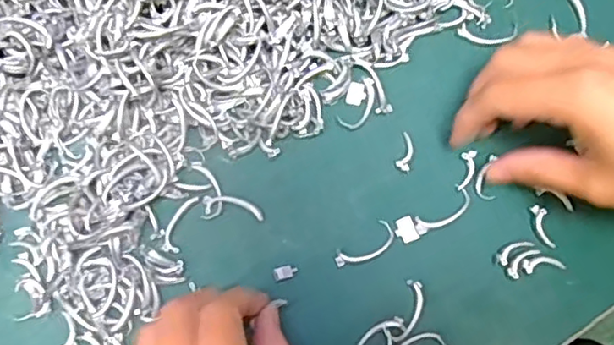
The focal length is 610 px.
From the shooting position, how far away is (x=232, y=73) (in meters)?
0.312

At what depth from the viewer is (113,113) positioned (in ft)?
1.006

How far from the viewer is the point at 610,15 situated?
1.088 feet

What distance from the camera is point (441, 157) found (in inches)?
12.32

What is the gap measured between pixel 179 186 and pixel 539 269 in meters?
0.181

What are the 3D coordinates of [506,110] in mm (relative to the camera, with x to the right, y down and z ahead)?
(86, -27, 266)

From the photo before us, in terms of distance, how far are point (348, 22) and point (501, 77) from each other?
9.0cm

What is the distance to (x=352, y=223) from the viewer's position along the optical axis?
30.5cm

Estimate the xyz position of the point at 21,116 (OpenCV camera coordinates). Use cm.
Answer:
(-14.5, -2.9, 31.2)

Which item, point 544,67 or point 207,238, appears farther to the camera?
point 207,238

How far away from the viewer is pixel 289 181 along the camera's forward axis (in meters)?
0.311

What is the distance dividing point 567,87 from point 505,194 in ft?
0.245

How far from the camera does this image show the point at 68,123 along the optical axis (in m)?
0.317

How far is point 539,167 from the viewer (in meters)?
0.276

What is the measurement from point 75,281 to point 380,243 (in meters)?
0.148

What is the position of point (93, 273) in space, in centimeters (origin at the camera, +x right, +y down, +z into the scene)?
(-10.3, 4.9, 29.6)

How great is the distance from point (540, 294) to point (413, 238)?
0.066 meters

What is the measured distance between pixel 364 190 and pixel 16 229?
0.175 metres

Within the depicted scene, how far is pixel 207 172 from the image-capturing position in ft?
1.023

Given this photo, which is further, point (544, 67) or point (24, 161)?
point (24, 161)
